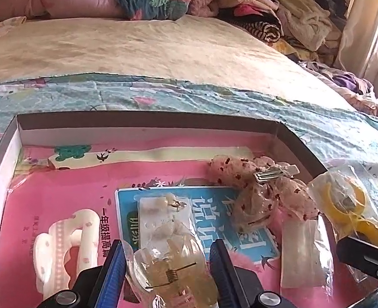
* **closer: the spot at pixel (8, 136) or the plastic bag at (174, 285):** the plastic bag at (174, 285)
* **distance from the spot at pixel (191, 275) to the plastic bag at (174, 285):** 0.9 centimetres
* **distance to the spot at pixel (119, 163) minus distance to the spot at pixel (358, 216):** 8.4 centimetres
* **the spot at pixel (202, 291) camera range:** 10.5 centimetres
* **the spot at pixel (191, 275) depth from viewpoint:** 10.5 centimetres
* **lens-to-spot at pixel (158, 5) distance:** 100.3 centimetres
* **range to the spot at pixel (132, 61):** 50.1 centimetres
